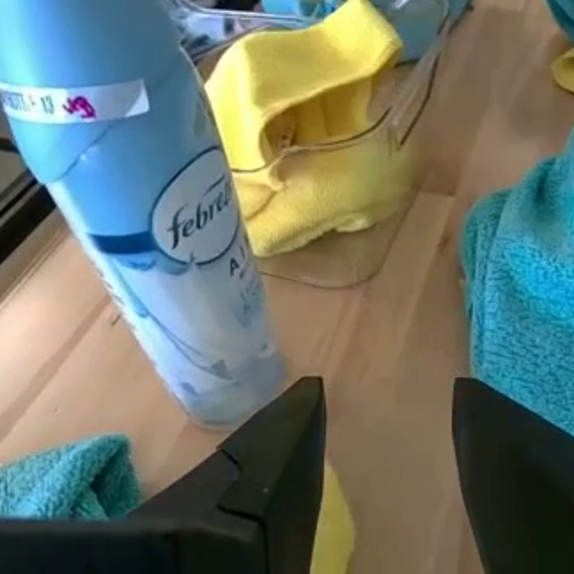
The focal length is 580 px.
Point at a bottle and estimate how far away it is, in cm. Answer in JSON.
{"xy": [103, 101], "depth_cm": 14.8}
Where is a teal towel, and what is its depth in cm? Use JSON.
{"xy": [73, 482], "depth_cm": 21.5}
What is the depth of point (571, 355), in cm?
24.4
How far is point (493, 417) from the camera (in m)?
0.087
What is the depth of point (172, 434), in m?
0.284
